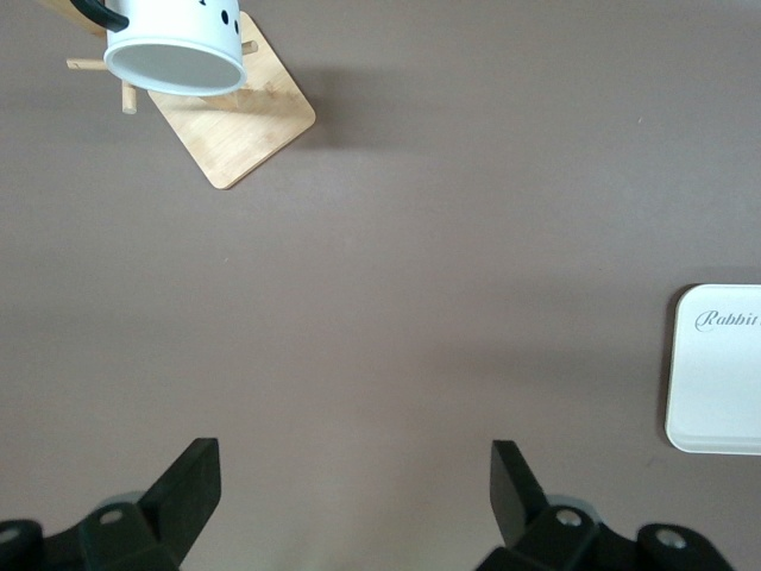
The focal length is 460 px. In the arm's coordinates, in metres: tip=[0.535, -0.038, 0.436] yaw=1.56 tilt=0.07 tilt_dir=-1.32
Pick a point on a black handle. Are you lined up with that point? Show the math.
Black handle: at (114, 23)
Going straight down, the gripper lands at: (400, 302)
Error right in the picture ≈ -0.158 m
Error up in the picture ≈ 0.215 m
Picture right, in the arm's axes = (cos(yaw), sin(yaw)) = (cos(1.56), sin(1.56)) = (0.011, 1.000)
Picture up, in the arm's axes = (-sin(yaw), cos(yaw)) = (-1.000, 0.011)
Move = error right * picture right + error up * picture up = -0.158 * (0.011, 1.000) + 0.215 * (-1.000, 0.011) = (-0.217, -0.156) m
Goal = tip + move = (0.535, -0.038) + (-0.217, -0.156) = (0.318, -0.194) m
Length of the move = sqrt((-0.217)^2 + (-0.156)^2) = 0.267 m
Lined up (within 0.02 m)? 0.267 >= 0.02, so no
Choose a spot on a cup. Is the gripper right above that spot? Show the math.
Cup: at (170, 46)
Going straight down, the gripper lands at: (400, 302)
Error right in the picture ≈ -0.135 m
Error up in the picture ≈ 0.210 m
Picture right, in the arm's axes = (cos(yaw), sin(yaw)) = (cos(1.56), sin(1.56)) = (0.011, 1.000)
Picture up, in the arm's axes = (-sin(yaw), cos(yaw)) = (-1.000, 0.011)
Move = error right * picture right + error up * picture up = -0.135 * (0.011, 1.000) + 0.210 * (-1.000, 0.011) = (-0.211, -0.133) m
Goal = tip + move = (0.535, -0.038) + (-0.211, -0.133) = (0.324, -0.171) m
Length of the move = sqrt((-0.211)^2 + (-0.133)^2) = 0.249 m
Lined up (within 0.02 m)? 0.249 >= 0.02, so no
